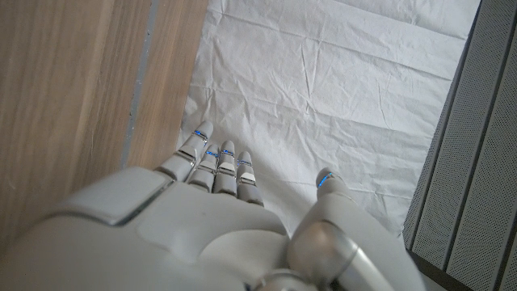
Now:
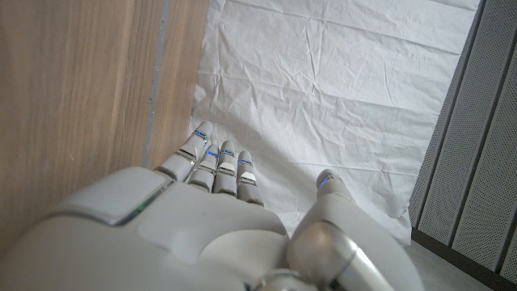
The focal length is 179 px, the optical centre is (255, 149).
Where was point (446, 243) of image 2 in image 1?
[440, 267]
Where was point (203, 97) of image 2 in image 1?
[194, 110]
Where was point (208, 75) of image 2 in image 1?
[201, 88]
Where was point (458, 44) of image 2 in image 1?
[449, 70]
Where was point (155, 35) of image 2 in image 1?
[138, 48]
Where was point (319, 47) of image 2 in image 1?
[314, 66]
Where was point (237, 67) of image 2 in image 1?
[231, 82]
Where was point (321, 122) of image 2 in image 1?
[314, 141]
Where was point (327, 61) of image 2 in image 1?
[322, 80]
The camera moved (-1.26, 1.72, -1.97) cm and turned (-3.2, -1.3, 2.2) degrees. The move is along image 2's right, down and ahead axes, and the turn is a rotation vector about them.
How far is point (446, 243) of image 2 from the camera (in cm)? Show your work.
Match in image 1: (440, 267)
Lens distortion: small, but non-square pixels can throw off triangulation
Estimated depth ~ 110.3 cm
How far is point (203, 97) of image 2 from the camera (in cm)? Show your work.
Match in image 1: (194, 110)
Lens distortion: small
Corrected for the turn = (194, 110) rotated by (3.2, 1.3, -2.2) degrees = (196, 102)
Shift in x = 196 - 203 = -7 px, too small to triangulate
Estimated depth ~ 51.8 cm
